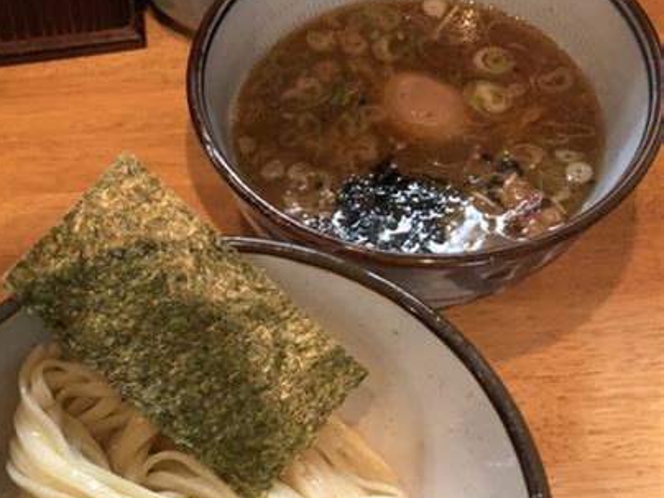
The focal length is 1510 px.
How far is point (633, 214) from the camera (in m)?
0.55
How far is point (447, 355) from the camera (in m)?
0.44
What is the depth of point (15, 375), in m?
0.45
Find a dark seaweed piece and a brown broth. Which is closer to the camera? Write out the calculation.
Dark seaweed piece: pixel (186, 329), depth: about 44.3 cm
Brown broth: pixel (400, 170), depth: about 53.0 cm
Depths: 44.3 < 53.0
Answer: dark seaweed piece
